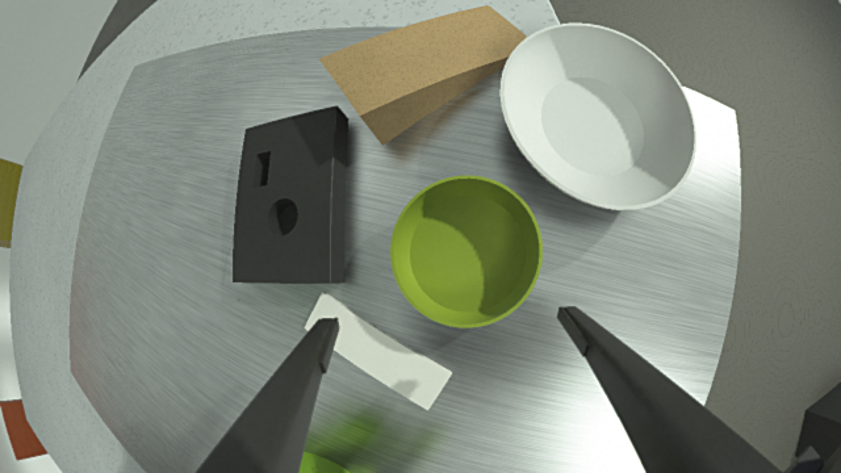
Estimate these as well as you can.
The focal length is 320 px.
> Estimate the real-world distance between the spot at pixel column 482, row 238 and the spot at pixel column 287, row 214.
about 10 centimeters
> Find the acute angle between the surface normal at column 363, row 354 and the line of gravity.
about 0°
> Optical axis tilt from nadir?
about 14°
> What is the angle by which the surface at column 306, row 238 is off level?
about 0°
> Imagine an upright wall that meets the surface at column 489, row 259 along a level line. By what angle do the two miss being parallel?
about 90°
